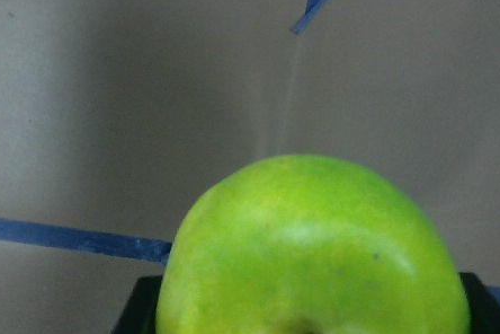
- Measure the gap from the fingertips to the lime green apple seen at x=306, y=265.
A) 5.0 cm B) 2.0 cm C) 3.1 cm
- A)
